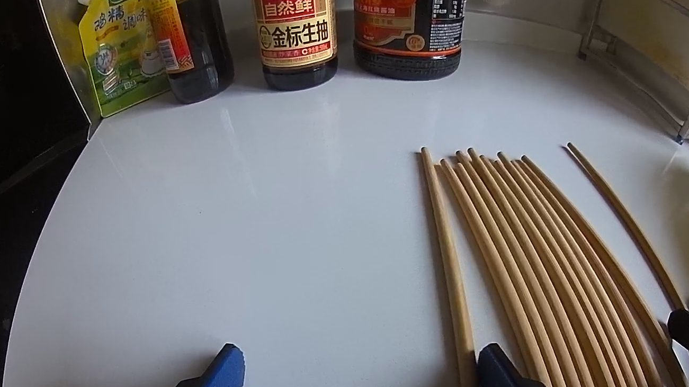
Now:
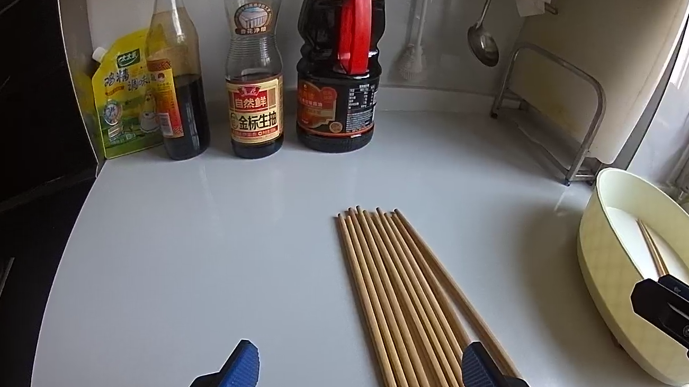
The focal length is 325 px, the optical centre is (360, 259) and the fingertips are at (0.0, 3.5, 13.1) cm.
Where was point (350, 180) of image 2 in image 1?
[432, 116]
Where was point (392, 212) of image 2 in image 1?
[519, 159]
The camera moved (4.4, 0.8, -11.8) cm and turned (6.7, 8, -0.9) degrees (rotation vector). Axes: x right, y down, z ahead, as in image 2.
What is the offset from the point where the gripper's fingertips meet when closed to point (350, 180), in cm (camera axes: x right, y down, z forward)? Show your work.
Match in image 1: (432, 116)
Lens distortion: too large to triangulate
Estimated depth: about 35.2 cm
Right of the camera: about -1.2 cm
Down from the camera: about -8.8 cm
Offset = (right, down, depth) - fingertips = (-1.2, -8.8, 35.2) - (0.0, 3.5, 13.1) = (-1.2, -12.3, 22.1) cm
Would closing now pinch that exact spot? no
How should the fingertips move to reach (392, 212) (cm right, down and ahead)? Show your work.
Match in image 1: (519, 159)
Lens distortion: too large to triangulate
Estimated depth: about 32.5 cm
Right of the camera = (x - centre x) * depth / focal length = (392 - 360) * 32.5 / 325 = 3.2 cm
Down from the camera = (y - centre y) * depth / focal length = (212 - 259) * 32.5 / 325 = -4.7 cm
Offset = (right, down, depth) - fingertips = (3.2, -4.7, 32.5) - (0.0, 3.5, 13.1) = (3.2, -8.2, 19.4) cm
Would closing now pinch that exact spot? no
